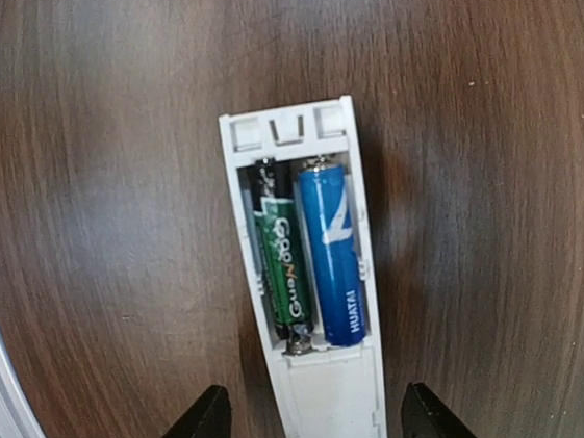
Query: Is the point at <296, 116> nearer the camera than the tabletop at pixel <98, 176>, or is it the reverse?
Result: the point at <296, 116>
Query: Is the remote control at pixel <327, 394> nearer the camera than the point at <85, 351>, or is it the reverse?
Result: the remote control at pixel <327, 394>
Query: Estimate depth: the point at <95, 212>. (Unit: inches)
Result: 3.9 inches
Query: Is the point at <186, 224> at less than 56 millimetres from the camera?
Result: no
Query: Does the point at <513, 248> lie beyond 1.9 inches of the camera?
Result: yes
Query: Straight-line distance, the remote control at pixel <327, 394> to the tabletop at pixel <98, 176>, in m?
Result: 0.092 metres
